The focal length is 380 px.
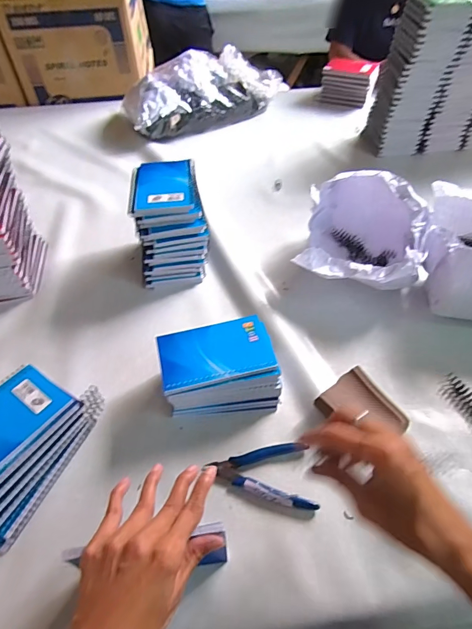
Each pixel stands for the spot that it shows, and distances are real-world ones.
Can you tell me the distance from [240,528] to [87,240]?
22.28 inches

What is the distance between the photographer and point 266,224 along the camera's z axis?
0.731m

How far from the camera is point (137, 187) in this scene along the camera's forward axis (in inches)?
22.25

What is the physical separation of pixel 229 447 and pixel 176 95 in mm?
868

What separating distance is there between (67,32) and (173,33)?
54.51 inches

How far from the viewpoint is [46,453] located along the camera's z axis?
0.395m

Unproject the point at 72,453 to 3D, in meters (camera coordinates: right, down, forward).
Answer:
(-0.187, 0.159, 0.434)

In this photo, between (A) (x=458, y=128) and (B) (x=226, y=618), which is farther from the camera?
(A) (x=458, y=128)

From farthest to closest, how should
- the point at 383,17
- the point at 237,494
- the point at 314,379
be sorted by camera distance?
the point at 383,17 → the point at 314,379 → the point at 237,494

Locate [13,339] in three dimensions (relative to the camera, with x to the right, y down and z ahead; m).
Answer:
(-0.326, 0.037, 0.559)

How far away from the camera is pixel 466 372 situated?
20.00 inches

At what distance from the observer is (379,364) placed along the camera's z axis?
0.516 metres

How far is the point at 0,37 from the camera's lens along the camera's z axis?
1.035 m

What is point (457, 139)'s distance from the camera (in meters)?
0.895

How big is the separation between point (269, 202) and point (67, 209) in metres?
0.416

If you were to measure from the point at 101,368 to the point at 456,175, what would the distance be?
954mm

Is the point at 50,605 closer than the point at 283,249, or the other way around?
the point at 50,605

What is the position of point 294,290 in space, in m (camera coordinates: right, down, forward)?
(0.094, -0.039, 0.613)

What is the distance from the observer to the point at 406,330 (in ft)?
1.803

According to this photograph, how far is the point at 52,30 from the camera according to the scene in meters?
1.033

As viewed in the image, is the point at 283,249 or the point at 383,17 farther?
the point at 383,17

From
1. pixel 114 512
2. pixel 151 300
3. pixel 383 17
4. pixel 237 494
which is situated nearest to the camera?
pixel 114 512

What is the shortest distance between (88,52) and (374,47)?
3.230 ft
